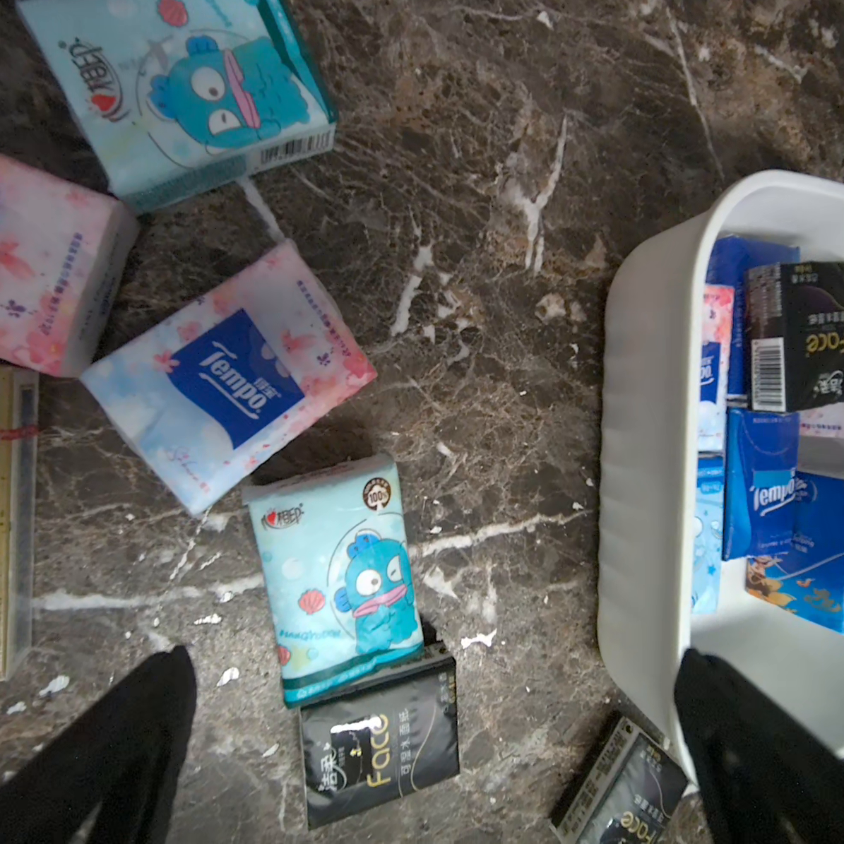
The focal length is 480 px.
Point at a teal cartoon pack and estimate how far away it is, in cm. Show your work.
Position in the image: (186, 77)
Endpoints: (71, 110), (297, 33)
Size in pixels = √((297 − 71)² + (110 − 33)²) = 239 px
Actual size ≈ 7.0 cm
Distance from the camera = focal length × actual size ÷ size in pixels = 480 × 7.0 ÷ 239 = 14.1 cm
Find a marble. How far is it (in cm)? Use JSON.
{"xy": [549, 127], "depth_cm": 22.2}
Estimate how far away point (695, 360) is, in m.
0.174
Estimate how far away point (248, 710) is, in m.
0.186
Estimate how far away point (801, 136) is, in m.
0.288
